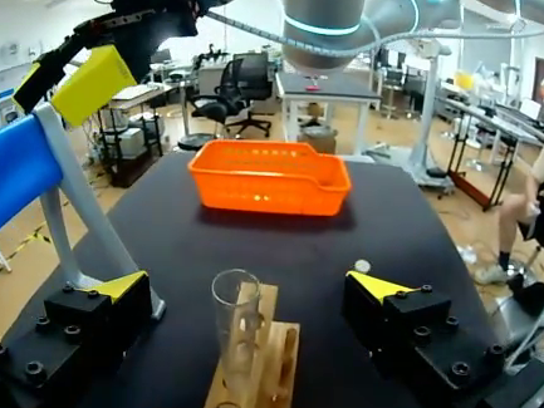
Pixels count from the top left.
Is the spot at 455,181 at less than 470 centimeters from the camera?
Yes.

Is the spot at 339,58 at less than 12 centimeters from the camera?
No.

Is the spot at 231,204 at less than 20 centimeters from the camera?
No.

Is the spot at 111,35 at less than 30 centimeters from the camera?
Yes.

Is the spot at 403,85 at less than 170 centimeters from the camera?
No.

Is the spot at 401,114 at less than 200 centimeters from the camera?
No.

